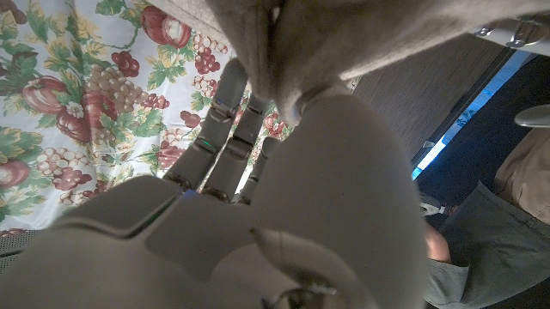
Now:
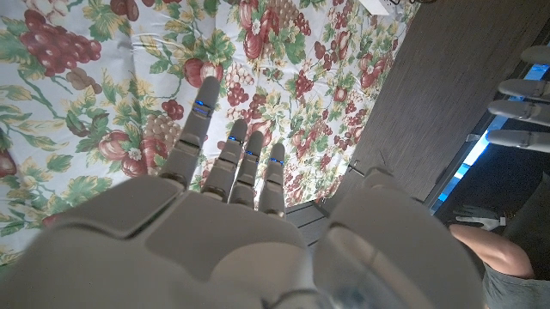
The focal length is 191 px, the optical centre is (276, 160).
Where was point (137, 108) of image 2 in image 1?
[78, 53]
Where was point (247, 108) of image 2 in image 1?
[217, 79]
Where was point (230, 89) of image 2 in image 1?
[199, 54]
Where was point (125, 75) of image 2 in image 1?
[62, 8]
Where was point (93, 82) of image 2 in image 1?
out of view
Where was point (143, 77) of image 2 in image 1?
[86, 18]
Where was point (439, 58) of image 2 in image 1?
[412, 66]
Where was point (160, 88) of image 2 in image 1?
[110, 35]
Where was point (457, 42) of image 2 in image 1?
[429, 53]
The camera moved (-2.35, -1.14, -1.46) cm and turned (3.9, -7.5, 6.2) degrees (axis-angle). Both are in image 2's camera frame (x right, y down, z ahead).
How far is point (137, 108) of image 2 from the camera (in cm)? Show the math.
Same point in image 1: (78, 53)
Lens distortion: small, but non-square pixels can throw off triangulation
Depth ≈ 42.5 cm
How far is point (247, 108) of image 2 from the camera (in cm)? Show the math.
Same point in image 1: (217, 79)
Lens distortion: small, but non-square pixels can throw off triangulation
Depth ≈ 57.1 cm
